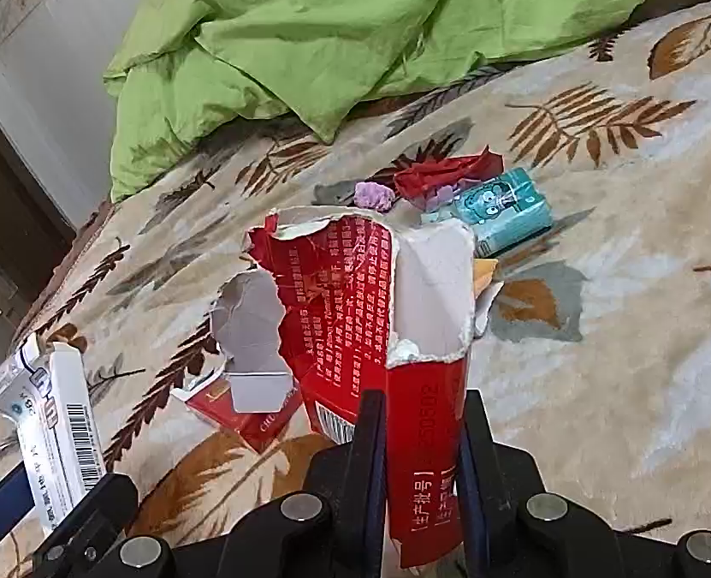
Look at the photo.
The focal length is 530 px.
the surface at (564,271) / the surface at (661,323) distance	72mm
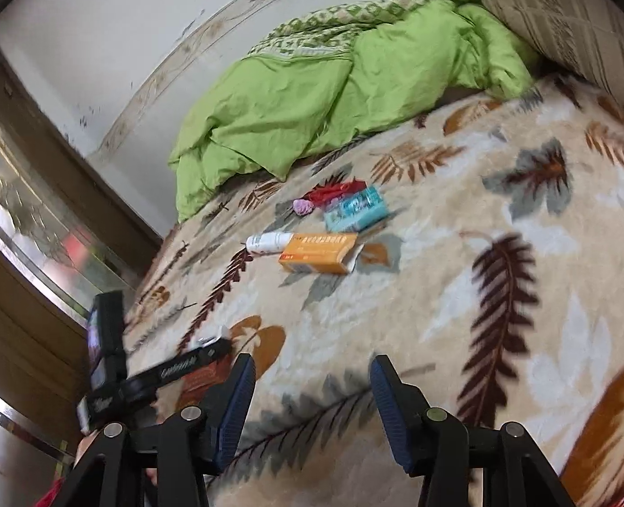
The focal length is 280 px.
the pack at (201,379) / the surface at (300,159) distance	542mm
